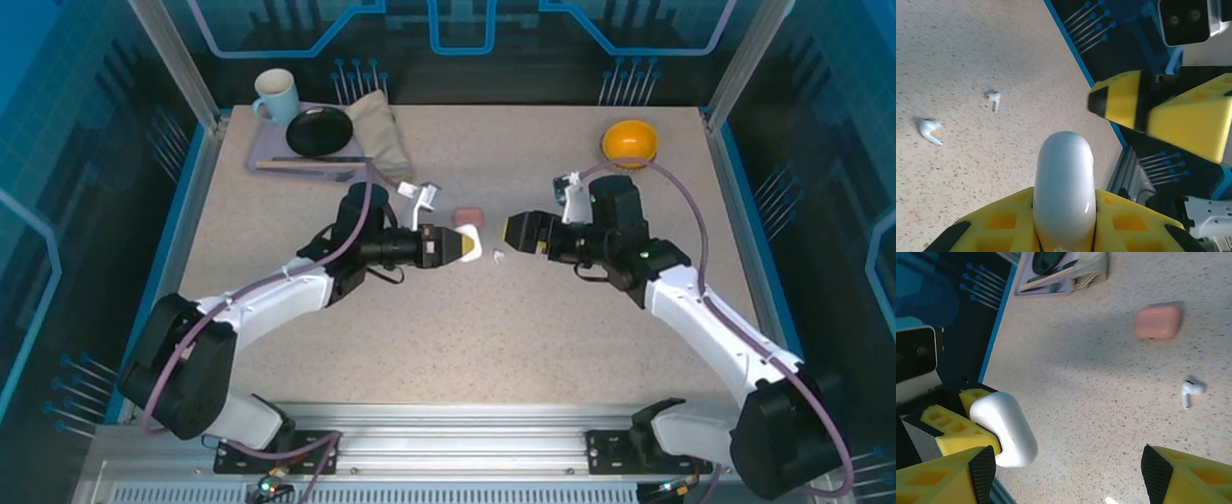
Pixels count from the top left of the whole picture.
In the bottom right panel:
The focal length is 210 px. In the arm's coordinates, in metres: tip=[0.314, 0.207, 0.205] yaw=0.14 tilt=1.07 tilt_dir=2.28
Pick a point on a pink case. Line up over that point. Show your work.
Pink case: at (1158, 321)
Where the gripper would land: (1193, 458)
Offset right in the picture ≈ 0.000 m
Offset up in the picture ≈ 0.167 m
Picture right, in the arm's axes = (cos(yaw), sin(yaw)) = (cos(0.14), sin(0.14)) = (0.990, 0.140)
Picture up, in the arm's axes = (-sin(yaw), cos(yaw)) = (-0.140, 0.990)
Move = offset right · picture right + offset up · picture up = 0.000 · (0.990, 0.140) + 0.167 · (-0.140, 0.990) = (-0.023, 0.165) m
Target = tip + move = (0.314, 0.207) + (-0.023, 0.165) = (0.291, 0.372) m
Length of the move = √((-0.023)² + 0.165²) = 0.167 m
Lined up before the move (within 0.02 m)? 0.167 ≥ 0.02, so no
